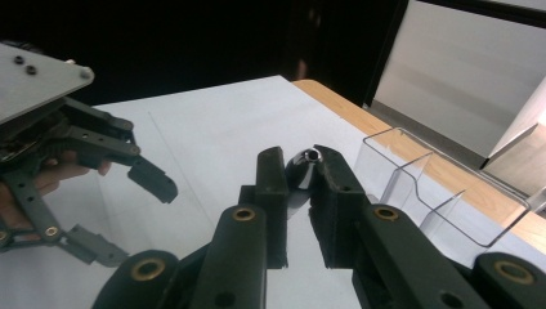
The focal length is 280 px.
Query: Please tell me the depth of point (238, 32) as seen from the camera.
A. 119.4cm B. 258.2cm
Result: A
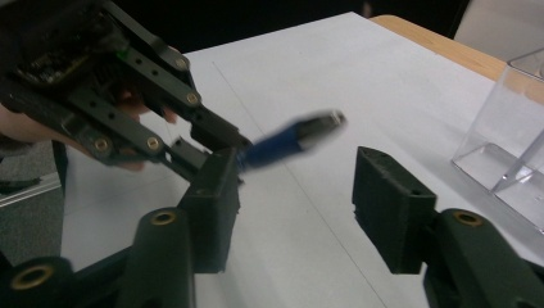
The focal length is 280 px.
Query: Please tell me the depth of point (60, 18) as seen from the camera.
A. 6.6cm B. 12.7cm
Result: B
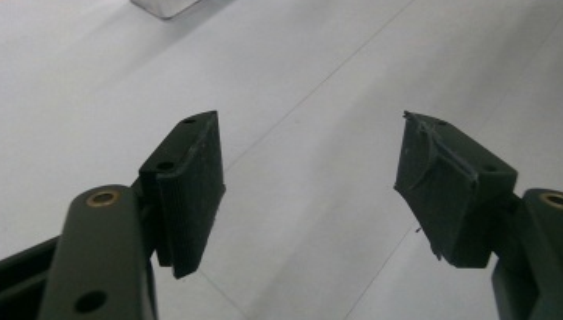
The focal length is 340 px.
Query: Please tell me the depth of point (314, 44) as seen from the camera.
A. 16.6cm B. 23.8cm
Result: B
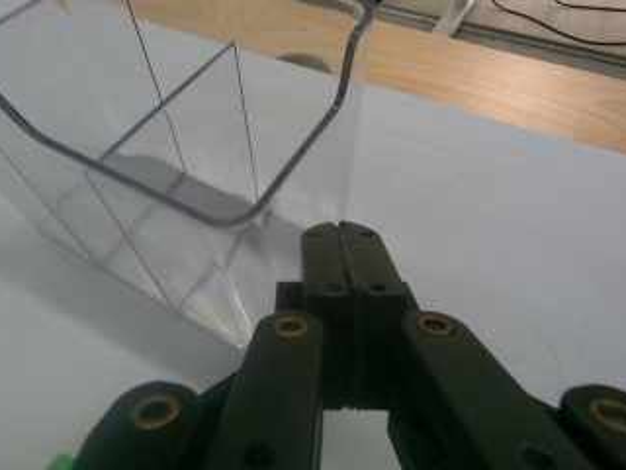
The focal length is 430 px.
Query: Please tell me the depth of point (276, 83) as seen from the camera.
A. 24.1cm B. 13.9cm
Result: A
